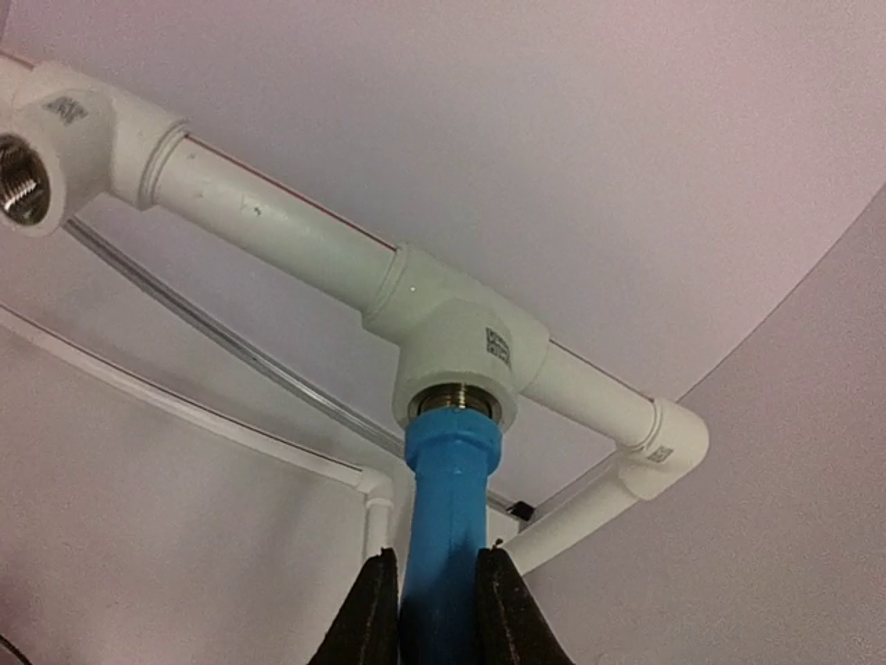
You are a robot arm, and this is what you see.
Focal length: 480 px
Input: If the jaws kept going straight ahead, would they pass within 50 millimeters of the white pipe at (238, 204)?
Output: no
Input: Q: lateral offset of the white tee fitting at (457, 333) from the end effector's fingertips. [millimeters] Just the number. Use signs: + is right.
Output: +5
Input: If we only count the gripper's forward direction, how far is the white pipe at (238, 204) from the fingertips? [millimeters] Just the number.
Output: 68
Input: What is the up/down distance the TCP must travel in the tool frame to align with the white tee fitting at (457, 333)? [millimeters] Just the number. Positive means up.
Output: +26
Input: So how far away from us is the white tee fitting at (457, 333) in this picture? [millimeters] Just the number.
Output: 139
